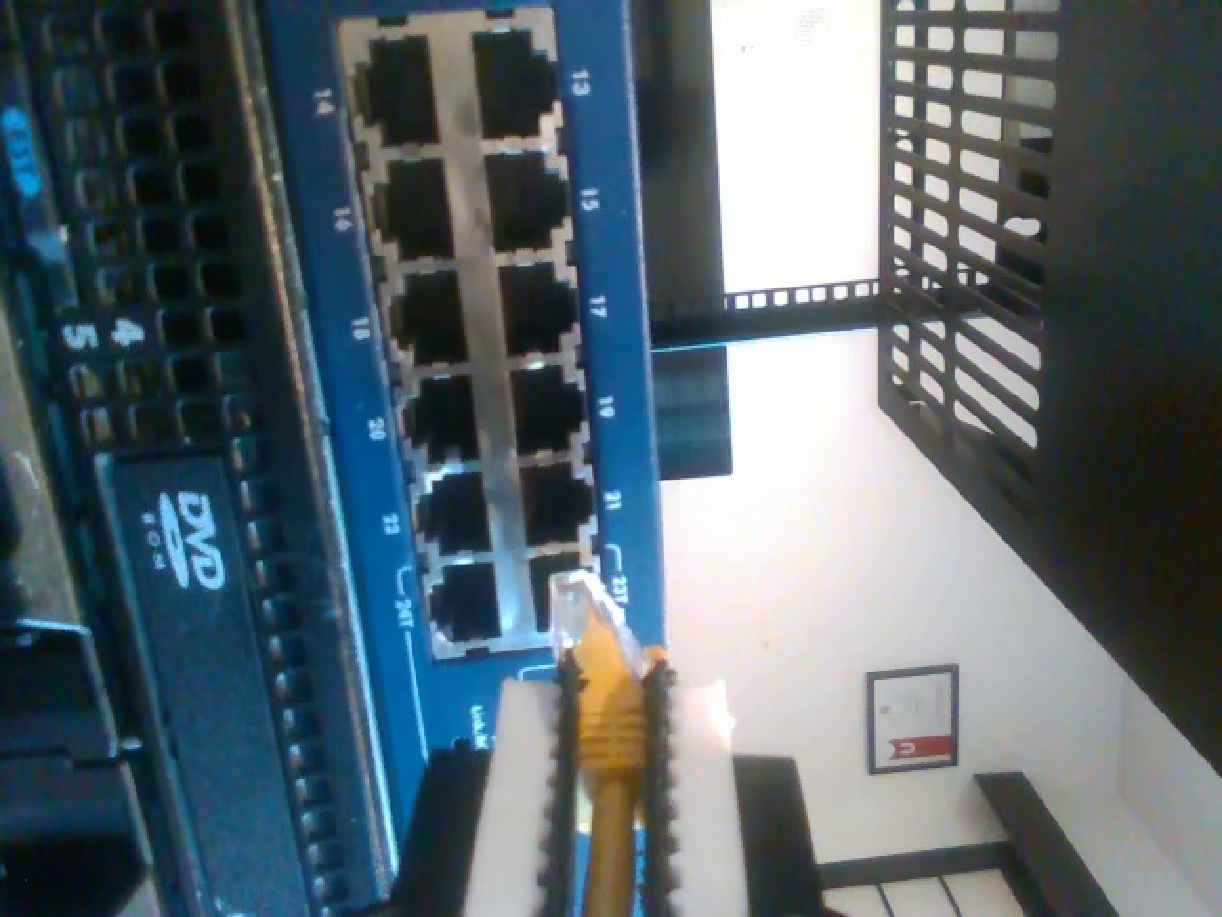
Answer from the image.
depth of the port at (537, 300) 0.5ft.
Would the small framed certificate make it through a 0.5ft-wide passage? No.
Next, the distance between the small framed certificate at (909, 702) and the port at (537, 300). 12.7ft.
